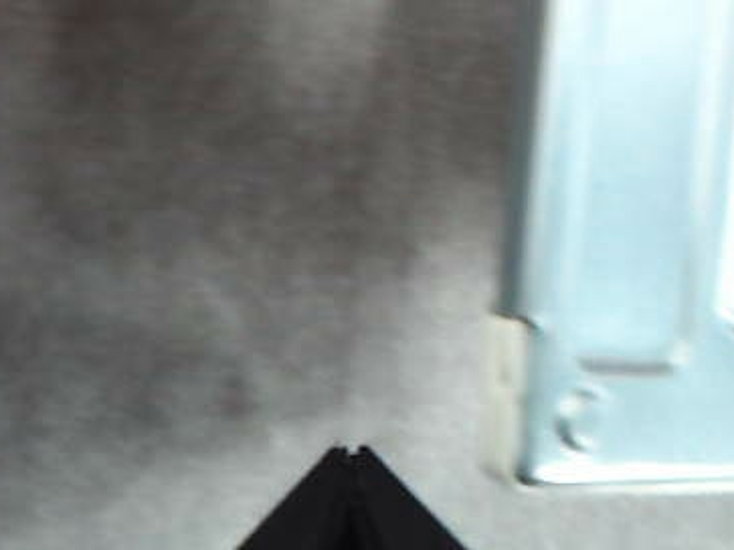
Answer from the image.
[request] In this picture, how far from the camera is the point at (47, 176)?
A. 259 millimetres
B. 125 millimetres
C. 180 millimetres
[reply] B.
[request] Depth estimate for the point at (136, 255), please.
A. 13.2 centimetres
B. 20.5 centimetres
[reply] A.
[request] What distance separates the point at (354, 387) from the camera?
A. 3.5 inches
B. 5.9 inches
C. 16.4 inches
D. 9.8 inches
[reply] B.
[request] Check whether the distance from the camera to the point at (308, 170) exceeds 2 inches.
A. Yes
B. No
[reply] A.
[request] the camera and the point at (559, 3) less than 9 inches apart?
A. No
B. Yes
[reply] B.
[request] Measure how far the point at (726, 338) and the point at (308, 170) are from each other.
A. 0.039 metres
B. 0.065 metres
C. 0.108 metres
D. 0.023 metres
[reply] B.
